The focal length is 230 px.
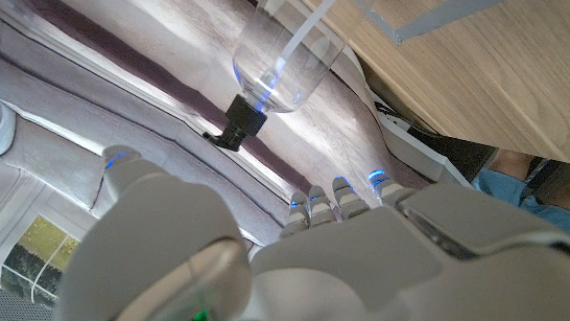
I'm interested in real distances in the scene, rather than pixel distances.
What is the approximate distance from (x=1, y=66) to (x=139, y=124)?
19.5 cm

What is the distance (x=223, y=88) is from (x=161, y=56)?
106mm

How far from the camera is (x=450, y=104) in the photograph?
33.4 cm

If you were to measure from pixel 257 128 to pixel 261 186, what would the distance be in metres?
0.30

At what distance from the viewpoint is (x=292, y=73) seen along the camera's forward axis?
0.563 ft

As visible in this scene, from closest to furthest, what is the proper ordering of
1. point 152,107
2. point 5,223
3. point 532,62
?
point 532,62 < point 152,107 < point 5,223

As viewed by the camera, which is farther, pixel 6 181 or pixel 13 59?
pixel 6 181

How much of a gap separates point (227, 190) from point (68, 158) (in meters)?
0.33

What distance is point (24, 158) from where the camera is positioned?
0.46 m

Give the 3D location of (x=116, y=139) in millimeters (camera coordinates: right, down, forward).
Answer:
(-327, -37, 438)

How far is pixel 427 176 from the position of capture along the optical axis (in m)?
0.50

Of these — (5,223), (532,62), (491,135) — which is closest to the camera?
(532,62)

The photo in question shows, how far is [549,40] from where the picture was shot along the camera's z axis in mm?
167

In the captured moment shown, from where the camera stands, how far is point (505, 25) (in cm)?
17.9

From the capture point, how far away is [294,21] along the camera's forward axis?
0.527ft

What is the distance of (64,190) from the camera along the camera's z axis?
49.9 cm

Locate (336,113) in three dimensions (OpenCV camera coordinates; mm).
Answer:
(85, -72, 391)

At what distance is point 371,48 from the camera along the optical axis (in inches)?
13.88

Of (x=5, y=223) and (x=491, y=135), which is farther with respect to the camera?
(x=5, y=223)

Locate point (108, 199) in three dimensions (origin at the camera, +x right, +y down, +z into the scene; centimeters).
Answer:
(-39.9, 8.0, 50.7)

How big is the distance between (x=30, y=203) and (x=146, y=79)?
42.0 cm

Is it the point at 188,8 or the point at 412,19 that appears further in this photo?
the point at 188,8

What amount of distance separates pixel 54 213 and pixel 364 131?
687 mm
